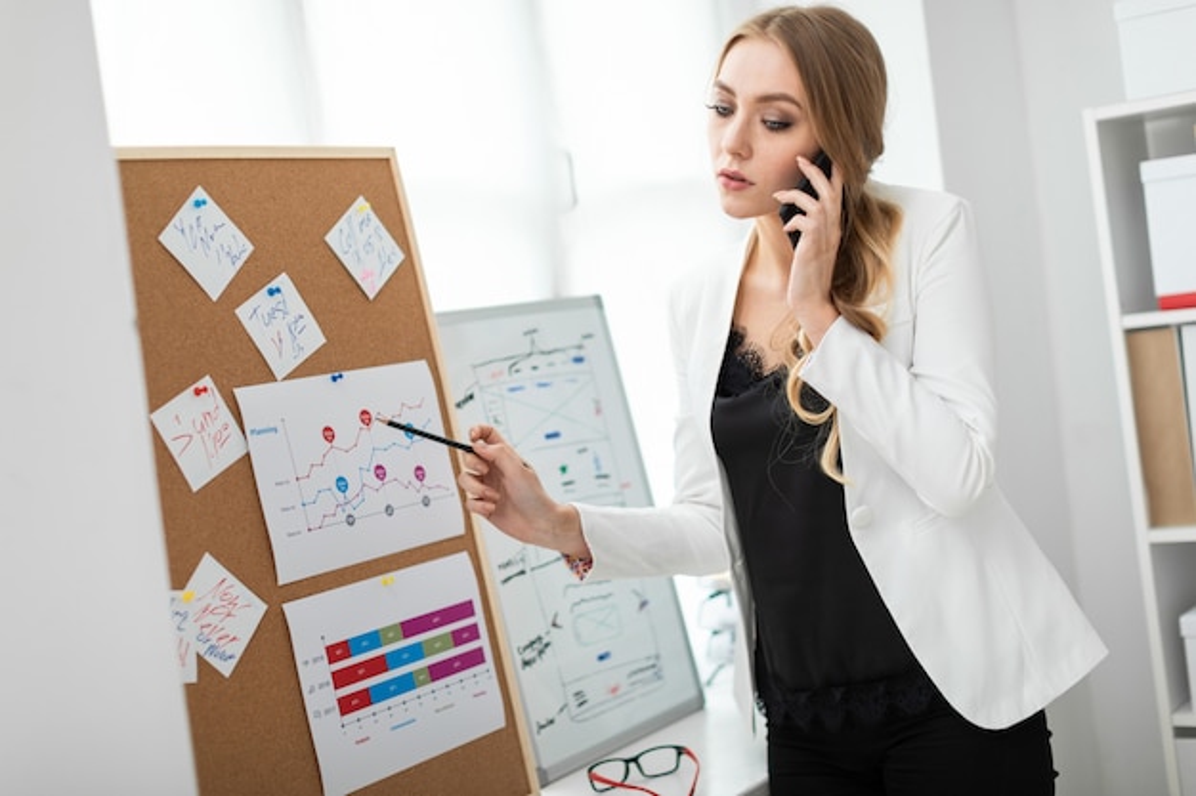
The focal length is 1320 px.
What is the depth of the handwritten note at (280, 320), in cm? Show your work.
Edges: (258, 290), (304, 362)
Real size ~ 11.6 cm
Apparent size = sqrt((304 - 258)**2 + (362 - 290)**2) = 85 px
Distance from the camera = focal length * real size / apparent size = 1320 * 11.6 / 85 = 180.1 cm
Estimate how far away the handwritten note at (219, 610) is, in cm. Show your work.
Edges: (255, 594), (185, 682)
Real size ~ 14.3 cm
Apparent size = sqrt((255 - 185)**2 + (682 - 594)**2) = 112 px
Distance from the camera = focal length * real size / apparent size = 1320 * 14.3 / 112 = 168.5 cm
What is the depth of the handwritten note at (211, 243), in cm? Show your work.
Edges: (176, 211), (235, 276)
Real size ~ 11.7 cm
Apparent size = sqrt((235 - 176)**2 + (276 - 211)**2) = 88 px
Distance from the camera = focal length * real size / apparent size = 1320 * 11.7 / 88 = 175.5 cm
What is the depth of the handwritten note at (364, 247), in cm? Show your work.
Edges: (341, 215), (390, 279)
Real size ~ 11.8 cm
Apparent size = sqrt((390 - 341)**2 + (279 - 215)**2) = 81 px
Distance from the camera = focal length * real size / apparent size = 1320 * 11.8 / 81 = 192.3 cm
